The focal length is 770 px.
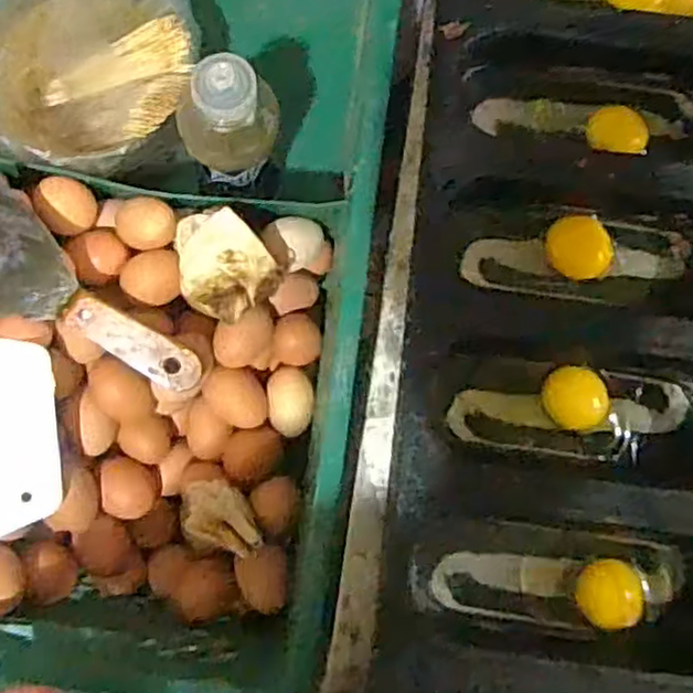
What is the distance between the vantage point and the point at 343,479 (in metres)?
0.489

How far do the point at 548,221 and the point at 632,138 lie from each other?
3.09 inches

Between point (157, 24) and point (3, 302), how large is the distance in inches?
9.48

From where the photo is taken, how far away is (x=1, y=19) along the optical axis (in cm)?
55.8

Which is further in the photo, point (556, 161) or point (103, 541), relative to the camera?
point (103, 541)

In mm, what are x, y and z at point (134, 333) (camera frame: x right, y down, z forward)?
(-149, -12, 528)

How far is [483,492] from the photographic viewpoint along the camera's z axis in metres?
0.476

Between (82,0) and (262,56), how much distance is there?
165mm

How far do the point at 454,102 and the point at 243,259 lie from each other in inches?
6.97

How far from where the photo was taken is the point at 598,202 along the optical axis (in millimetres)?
484

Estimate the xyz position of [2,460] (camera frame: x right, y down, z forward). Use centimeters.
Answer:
(-23.8, 7.6, 52.8)

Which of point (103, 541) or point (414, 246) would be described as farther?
point (103, 541)

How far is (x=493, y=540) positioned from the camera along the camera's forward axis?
474 millimetres

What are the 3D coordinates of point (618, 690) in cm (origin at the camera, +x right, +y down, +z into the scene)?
(14.8, 18.6, 46.3)

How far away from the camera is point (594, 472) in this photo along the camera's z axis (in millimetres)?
478

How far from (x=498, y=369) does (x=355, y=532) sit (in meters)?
0.130

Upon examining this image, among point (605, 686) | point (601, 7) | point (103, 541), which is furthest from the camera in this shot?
point (103, 541)

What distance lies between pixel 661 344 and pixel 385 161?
0.670ft

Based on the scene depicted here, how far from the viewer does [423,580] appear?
473mm

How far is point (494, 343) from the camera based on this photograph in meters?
0.481

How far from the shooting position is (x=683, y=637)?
1.506 feet

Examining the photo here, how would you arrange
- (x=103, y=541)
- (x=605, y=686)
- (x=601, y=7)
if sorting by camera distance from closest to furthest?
1. (x=605, y=686)
2. (x=601, y=7)
3. (x=103, y=541)
